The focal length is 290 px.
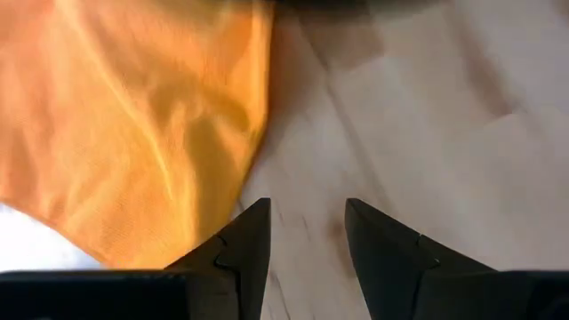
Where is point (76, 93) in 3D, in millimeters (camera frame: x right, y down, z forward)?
(-142, -47, 193)

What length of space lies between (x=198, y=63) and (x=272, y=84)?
0.161 feet

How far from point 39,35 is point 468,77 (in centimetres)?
28.7

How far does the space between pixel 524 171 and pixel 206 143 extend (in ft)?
0.573

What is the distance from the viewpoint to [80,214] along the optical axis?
186 millimetres

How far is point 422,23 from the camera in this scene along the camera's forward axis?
17.7 centimetres

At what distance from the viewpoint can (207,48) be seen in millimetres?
177

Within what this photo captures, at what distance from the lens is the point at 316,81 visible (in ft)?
0.620

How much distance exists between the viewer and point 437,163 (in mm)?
163

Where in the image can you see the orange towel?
[134,125]

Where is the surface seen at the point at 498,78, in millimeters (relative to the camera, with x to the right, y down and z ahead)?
(120, -48, 162)

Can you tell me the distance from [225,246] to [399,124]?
0.140m

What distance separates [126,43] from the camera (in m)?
0.180

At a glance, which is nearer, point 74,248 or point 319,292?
point 319,292

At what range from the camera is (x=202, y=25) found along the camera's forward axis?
0.582 feet

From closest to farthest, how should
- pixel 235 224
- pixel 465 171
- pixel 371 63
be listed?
pixel 235 224
pixel 465 171
pixel 371 63

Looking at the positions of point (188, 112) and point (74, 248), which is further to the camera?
point (74, 248)

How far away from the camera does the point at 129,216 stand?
0.586ft
